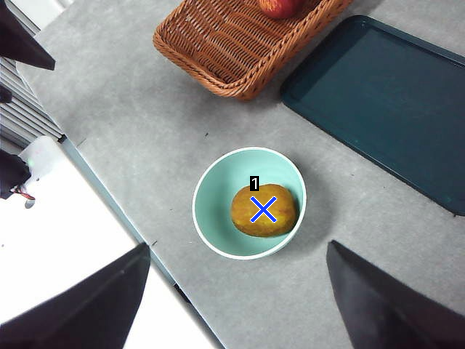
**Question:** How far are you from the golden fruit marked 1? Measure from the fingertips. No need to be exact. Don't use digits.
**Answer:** Twenty-one centimetres.

